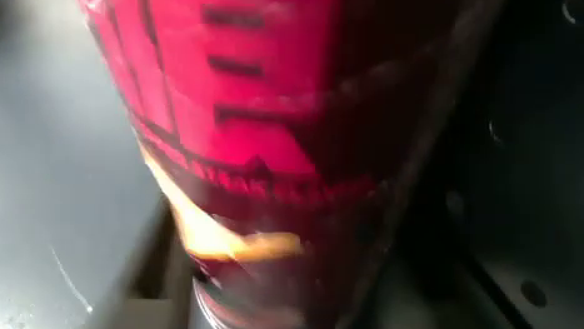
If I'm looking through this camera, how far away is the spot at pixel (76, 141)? 0.208 metres.
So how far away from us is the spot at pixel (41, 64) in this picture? 0.245 metres, roughly.
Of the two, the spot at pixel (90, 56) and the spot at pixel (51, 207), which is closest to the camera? The spot at pixel (51, 207) sits closer.
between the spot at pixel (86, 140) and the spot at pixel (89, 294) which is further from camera Farther: the spot at pixel (86, 140)
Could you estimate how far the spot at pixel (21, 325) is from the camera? Around 0.150 metres.
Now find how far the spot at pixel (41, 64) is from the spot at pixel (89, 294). Approximately 0.164 metres.
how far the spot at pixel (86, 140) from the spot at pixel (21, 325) I'd say 0.097 metres.
